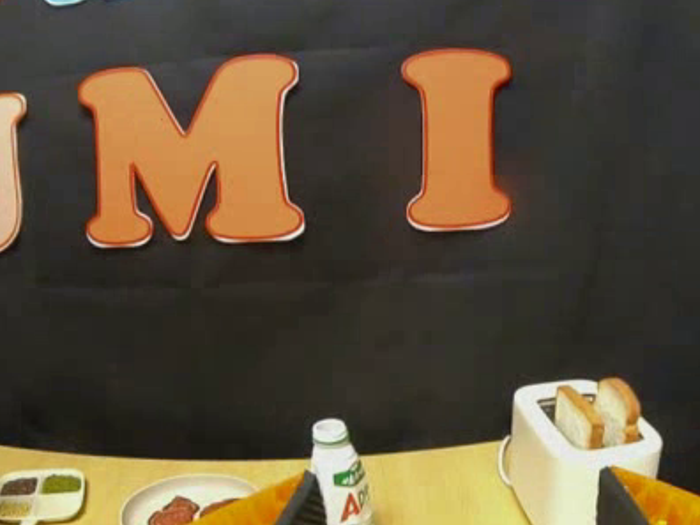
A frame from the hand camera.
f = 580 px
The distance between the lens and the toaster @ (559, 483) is nineteen inches.
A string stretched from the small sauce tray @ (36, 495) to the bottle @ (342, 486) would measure twenty inches.
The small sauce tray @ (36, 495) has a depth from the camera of twenty-seven inches.
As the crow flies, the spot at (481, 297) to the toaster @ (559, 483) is fifteen inches.
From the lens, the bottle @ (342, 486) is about twenty-two inches away.
